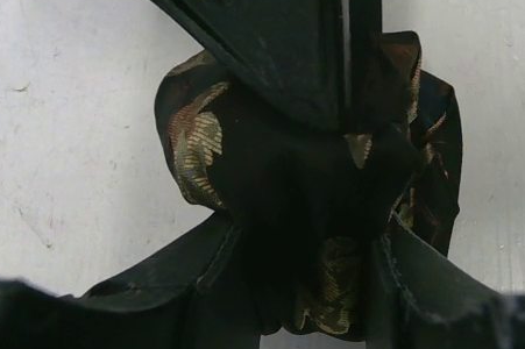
**Report the depth value at the fabric seen at (310,185). Answer in centimeters.**
Roughly 11 cm

